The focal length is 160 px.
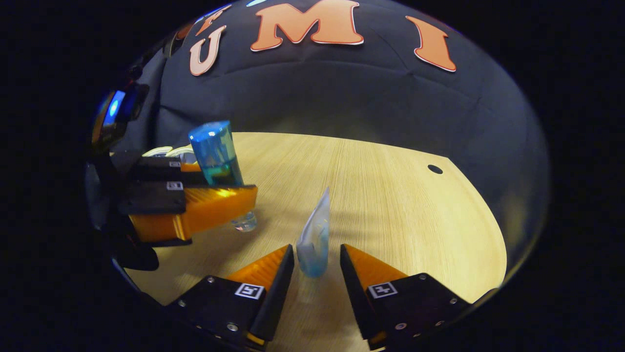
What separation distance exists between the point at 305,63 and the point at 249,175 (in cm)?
40.8

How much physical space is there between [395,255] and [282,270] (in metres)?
0.17

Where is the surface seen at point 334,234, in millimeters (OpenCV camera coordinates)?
(30, 94, 231)

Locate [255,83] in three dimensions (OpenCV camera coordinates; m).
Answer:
(-0.210, -0.390, 0.427)

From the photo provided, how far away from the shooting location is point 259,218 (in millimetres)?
258

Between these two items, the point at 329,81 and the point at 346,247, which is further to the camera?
the point at 329,81

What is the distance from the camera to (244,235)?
0.22 m

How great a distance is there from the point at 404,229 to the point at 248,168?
0.39 m

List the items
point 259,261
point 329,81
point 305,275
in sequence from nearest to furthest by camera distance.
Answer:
point 259,261 → point 305,275 → point 329,81

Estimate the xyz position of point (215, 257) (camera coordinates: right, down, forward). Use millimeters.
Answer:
(-153, 133, 178)

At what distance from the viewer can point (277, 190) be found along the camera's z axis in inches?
12.69

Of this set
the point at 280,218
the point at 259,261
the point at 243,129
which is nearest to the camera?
the point at 259,261

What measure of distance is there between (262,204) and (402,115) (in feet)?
1.59

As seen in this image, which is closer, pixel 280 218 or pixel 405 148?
pixel 280 218

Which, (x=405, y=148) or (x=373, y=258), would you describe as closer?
(x=373, y=258)

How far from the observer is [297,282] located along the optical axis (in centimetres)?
15.6

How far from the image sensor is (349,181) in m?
0.34

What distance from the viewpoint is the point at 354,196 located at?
1.005 feet

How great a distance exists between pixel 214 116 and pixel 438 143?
3.117 ft

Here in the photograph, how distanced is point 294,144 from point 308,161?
0.12 metres

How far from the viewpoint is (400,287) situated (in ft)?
0.20

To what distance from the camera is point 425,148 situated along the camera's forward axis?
18.25 inches

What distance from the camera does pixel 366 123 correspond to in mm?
468
